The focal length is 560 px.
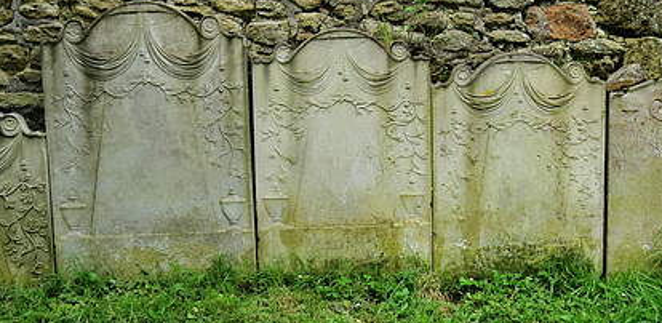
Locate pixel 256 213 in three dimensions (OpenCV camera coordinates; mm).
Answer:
(-461, 324, 3512)

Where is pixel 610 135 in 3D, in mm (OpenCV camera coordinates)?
(1782, -168, 3545)

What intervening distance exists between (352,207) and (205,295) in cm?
102

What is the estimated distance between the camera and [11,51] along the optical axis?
3.83m

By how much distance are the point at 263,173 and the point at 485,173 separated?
1399mm

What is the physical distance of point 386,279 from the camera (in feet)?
11.2

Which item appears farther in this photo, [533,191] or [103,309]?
[533,191]

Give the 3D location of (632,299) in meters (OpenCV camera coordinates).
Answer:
(1.71, 0.79, 3.15)

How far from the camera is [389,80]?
3517mm

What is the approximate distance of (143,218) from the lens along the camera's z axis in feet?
11.4

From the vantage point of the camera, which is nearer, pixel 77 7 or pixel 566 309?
pixel 566 309

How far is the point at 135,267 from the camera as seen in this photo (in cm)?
346

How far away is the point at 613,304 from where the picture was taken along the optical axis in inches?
123

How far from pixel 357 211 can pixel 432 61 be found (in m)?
1.38

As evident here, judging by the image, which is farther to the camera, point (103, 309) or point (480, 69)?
point (480, 69)

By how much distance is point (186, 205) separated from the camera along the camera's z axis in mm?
3477

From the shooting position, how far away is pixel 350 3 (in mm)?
4142

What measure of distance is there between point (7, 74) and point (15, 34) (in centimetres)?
28

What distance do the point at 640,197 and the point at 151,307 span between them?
3.01 metres

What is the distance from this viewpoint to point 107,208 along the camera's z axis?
344cm

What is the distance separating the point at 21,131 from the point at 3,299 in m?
0.96
